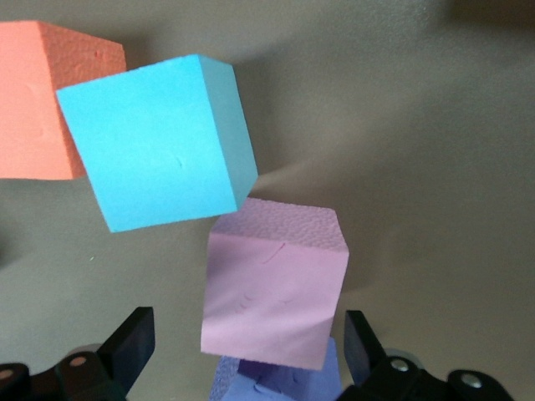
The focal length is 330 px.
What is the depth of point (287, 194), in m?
0.191
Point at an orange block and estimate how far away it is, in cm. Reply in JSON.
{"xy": [45, 58], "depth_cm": 12.1}
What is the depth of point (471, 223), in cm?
18.7
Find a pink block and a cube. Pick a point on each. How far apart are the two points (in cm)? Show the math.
Pink block: pixel (277, 255), depth ≈ 13.9 cm
Cube: pixel (160, 134), depth ≈ 12.5 cm
Gap across the image ≈ 6.7 cm
Depth gap = 13.9 - 12.5 = 1.4 cm
Total distance = √(gap across the image² + depth gap²) = √(6.7² + 1.4²) = 6.8 cm
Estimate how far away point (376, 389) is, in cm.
8.9
